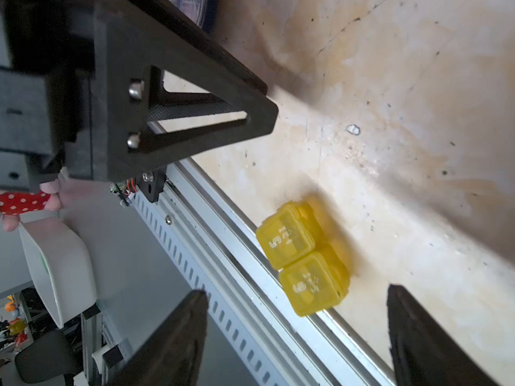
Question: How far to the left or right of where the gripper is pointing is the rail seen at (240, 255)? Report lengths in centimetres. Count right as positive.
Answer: -4.7

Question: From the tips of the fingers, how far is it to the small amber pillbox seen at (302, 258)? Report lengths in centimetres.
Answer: 6.1

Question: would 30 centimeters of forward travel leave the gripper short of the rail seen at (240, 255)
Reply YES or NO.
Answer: NO

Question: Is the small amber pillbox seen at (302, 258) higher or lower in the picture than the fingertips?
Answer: higher

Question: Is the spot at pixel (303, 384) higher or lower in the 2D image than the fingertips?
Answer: lower

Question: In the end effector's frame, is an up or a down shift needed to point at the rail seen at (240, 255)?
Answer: down

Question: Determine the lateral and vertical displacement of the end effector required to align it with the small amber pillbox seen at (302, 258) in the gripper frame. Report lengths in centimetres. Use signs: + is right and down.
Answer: (0.5, 3.0)

